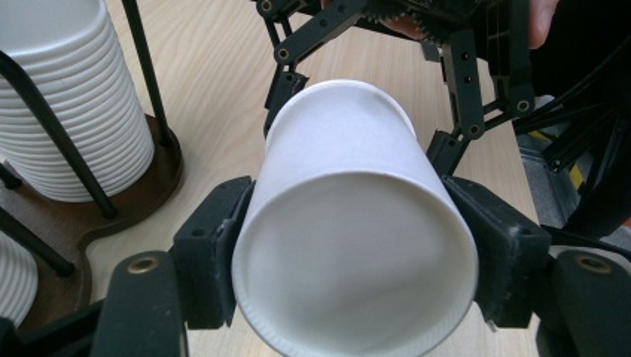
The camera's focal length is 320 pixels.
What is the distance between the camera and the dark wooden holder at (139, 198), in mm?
around 206 mm
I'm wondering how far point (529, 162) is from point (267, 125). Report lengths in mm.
around 1400 mm
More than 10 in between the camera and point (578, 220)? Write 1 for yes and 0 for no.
1
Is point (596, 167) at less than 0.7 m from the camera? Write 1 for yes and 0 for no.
0
